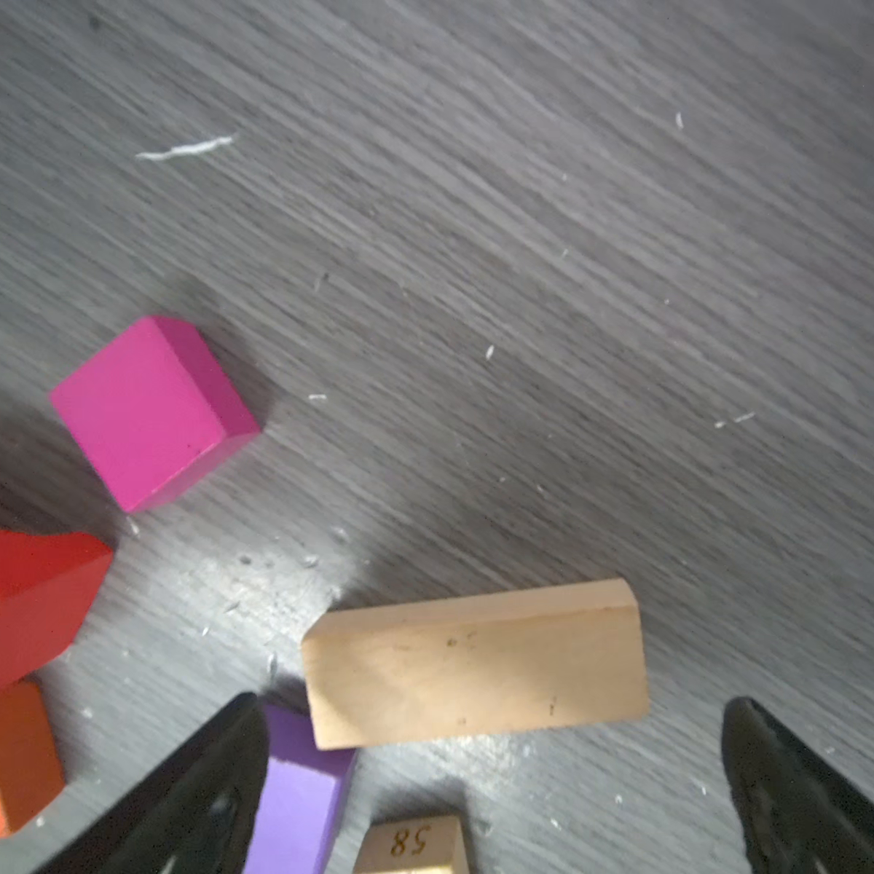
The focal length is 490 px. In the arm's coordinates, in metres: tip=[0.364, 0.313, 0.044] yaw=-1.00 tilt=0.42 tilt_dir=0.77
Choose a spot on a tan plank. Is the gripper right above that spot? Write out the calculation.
Tan plank: at (477, 666)
Where the gripper would land: (498, 682)
Gap right in the picture ≈ -0.005 m
Gap up in the picture ≈ 0.004 m
Picture right, in the arm's axes = (cos(yaw), sin(yaw)) = (cos(-1.00), sin(-1.00)) = (0.540, -0.841)
Picture up, in the arm's axes = (-sin(yaw), cos(yaw)) = (0.841, 0.540)
Move = gap right * picture right + gap up * picture up = -0.005 * (0.540, -0.841) + 0.004 * (0.841, 0.540) = (0.001, 0.006) m
Target = tip + move = (0.364, 0.313) + (0.001, 0.006) = (0.365, 0.319) m
Distance to move = sqrt(0.001^2 + 0.006^2) = 0.006 m
Lined up (within 0.02 m)? 0.006 < 0.02, so yes
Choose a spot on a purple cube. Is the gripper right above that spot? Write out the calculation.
Purple cube: at (299, 794)
Where the gripper would land: (498, 682)
Gap right in the picture ≈ -0.045 m
Gap up in the picture ≈ -0.026 m
Picture right, in the arm's axes = (cos(yaw), sin(yaw)) = (cos(-1.00), sin(-1.00)) = (0.540, -0.841)
Picture up, in the arm's axes = (-sin(yaw), cos(yaw)) = (0.841, 0.540)
Move = gap right * picture right + gap up * picture up = -0.045 * (0.540, -0.841) + (-0.026) * (0.841, 0.540) = (-0.046, 0.024) m
Target = tip + move = (0.364, 0.313) + (-0.046, 0.024) = (0.318, 0.337) m
Distance to move = sqrt((-0.046)^2 + 0.024^2) = 0.052 m
Lined up (within 0.02 m)? 0.052 >= 0.02, so no
